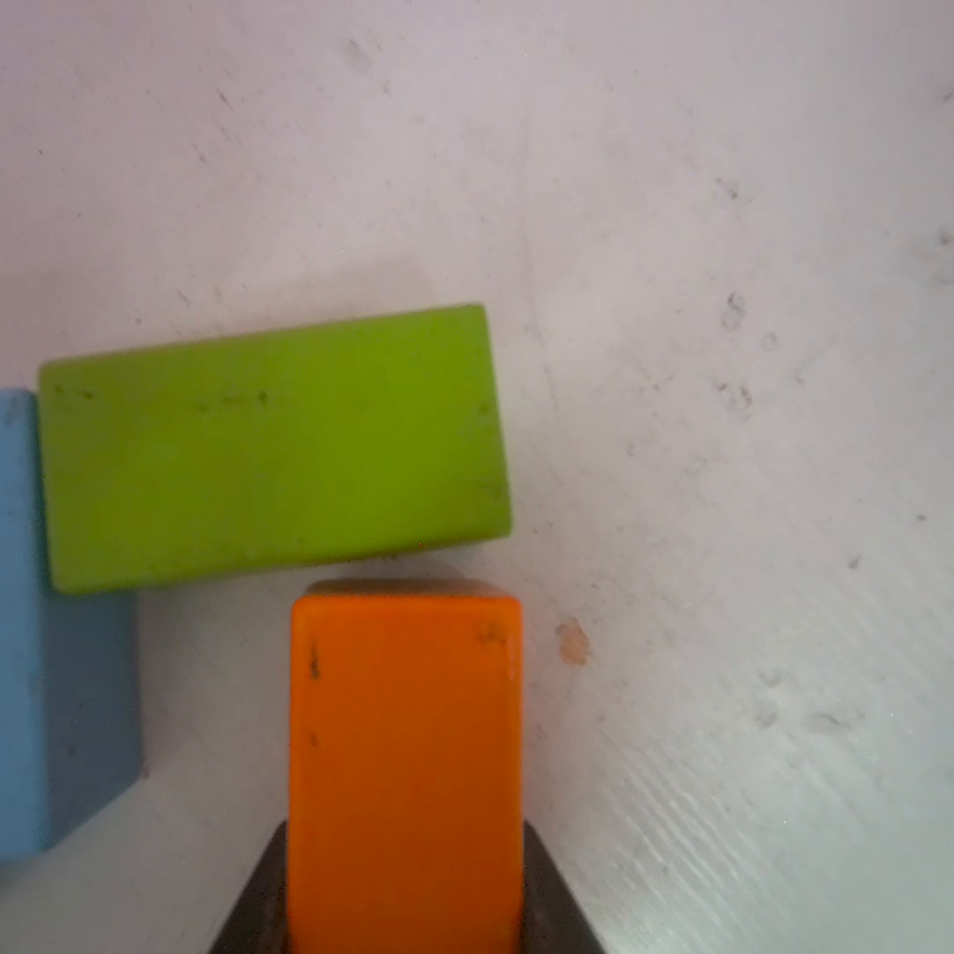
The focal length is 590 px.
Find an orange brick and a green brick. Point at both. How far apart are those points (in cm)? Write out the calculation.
Orange brick: at (407, 655), depth ≈ 7.3 cm
Green brick: at (301, 446), depth ≈ 7.7 cm
Offset in the image plane ≈ 2.8 cm
Depth offset = 7.7 − 7.3 = 0.4 cm
Distance = √(offset in the image plane² + depth offset²) = √(2.8² + 0.4²) = 2.8 cm
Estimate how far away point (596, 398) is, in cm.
10.4
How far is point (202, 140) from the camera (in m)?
0.108
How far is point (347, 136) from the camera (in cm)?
10.8
